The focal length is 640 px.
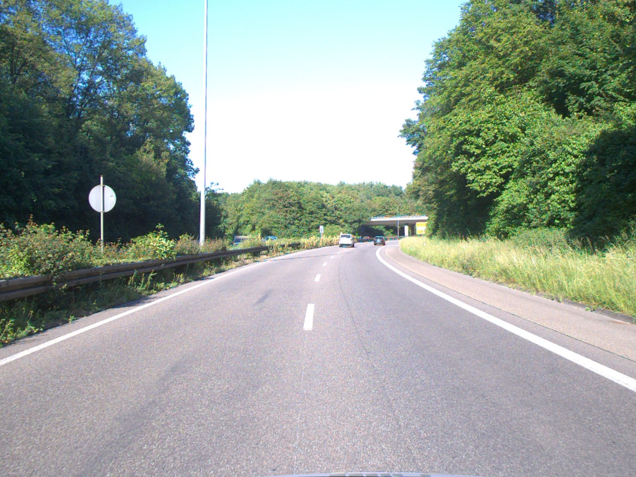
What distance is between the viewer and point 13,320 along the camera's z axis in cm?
921

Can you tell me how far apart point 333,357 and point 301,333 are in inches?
82.0

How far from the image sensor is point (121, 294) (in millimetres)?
14887

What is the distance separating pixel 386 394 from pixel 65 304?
7.78m

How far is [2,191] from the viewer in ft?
142

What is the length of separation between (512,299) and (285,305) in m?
6.16

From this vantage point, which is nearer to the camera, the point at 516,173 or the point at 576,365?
the point at 576,365

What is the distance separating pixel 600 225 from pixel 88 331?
19.5 m

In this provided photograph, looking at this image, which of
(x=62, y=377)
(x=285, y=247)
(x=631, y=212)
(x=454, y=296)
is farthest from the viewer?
(x=285, y=247)

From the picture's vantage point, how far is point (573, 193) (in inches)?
1032

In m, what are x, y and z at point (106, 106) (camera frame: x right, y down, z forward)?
(-24.15, -14.43, 74.52)

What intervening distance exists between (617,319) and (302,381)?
28.3 feet

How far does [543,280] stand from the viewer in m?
18.8

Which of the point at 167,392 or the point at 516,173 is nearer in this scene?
the point at 167,392

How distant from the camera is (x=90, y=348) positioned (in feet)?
28.6

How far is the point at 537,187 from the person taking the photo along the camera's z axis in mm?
30034

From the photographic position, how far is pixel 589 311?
14.3 m

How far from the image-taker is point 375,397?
6.29 m

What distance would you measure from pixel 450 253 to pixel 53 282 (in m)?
25.0

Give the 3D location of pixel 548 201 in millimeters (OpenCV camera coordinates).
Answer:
(10310, -1586, 28275)

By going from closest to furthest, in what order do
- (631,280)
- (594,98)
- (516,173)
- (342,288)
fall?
(631,280) < (342,288) < (594,98) < (516,173)

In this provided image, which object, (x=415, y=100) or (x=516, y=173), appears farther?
(x=415, y=100)

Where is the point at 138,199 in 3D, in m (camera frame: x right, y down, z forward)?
(-18.80, -3.90, 68.15)
